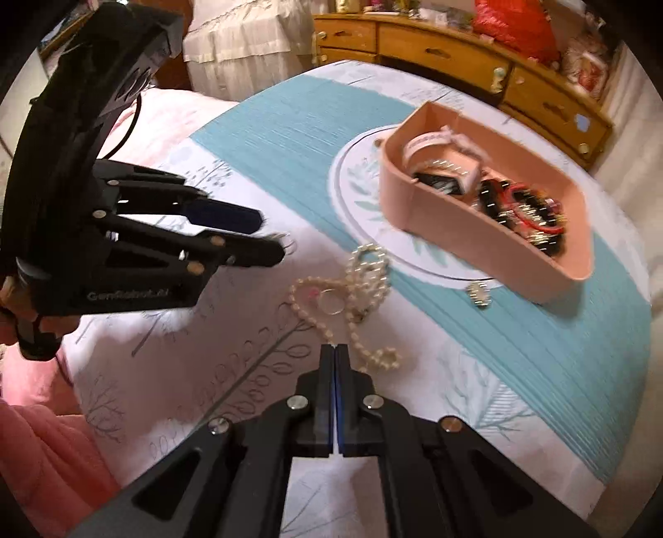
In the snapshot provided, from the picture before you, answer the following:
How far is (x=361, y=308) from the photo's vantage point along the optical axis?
6.15 inches

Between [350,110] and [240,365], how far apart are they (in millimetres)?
298

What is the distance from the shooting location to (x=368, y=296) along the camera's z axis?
0.159 metres

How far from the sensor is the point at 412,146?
0.155 metres

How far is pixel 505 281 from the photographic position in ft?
0.491

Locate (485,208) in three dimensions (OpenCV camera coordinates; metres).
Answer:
(0.114, -0.058, 0.159)

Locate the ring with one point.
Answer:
(330,304)

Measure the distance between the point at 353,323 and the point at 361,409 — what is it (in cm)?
7.9

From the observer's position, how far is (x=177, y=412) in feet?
0.443

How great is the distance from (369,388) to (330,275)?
0.304 feet

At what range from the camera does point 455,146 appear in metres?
0.139

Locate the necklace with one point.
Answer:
(352, 298)

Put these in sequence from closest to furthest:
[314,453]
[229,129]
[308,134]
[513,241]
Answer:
[314,453] → [513,241] → [308,134] → [229,129]

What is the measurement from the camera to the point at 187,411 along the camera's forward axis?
0.444 ft

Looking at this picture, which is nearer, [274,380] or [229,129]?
[274,380]

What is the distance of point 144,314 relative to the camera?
16.7 cm

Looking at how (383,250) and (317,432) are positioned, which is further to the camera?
(383,250)

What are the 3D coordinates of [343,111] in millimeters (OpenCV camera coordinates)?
(14, -212, 257)

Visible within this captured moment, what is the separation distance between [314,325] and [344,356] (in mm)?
52
